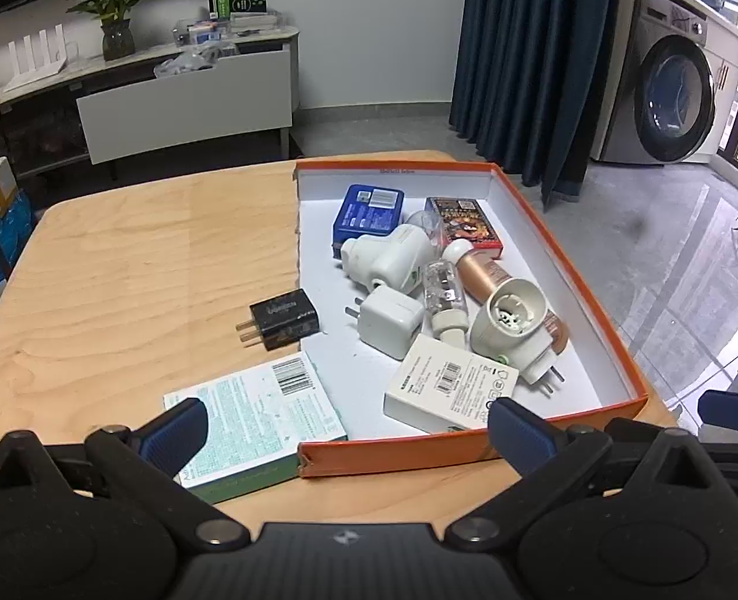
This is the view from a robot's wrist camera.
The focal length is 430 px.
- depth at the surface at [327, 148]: 151 cm.
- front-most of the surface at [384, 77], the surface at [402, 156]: The surface at [402, 156].
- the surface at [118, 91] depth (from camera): 90 cm.
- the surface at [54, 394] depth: 27 cm.
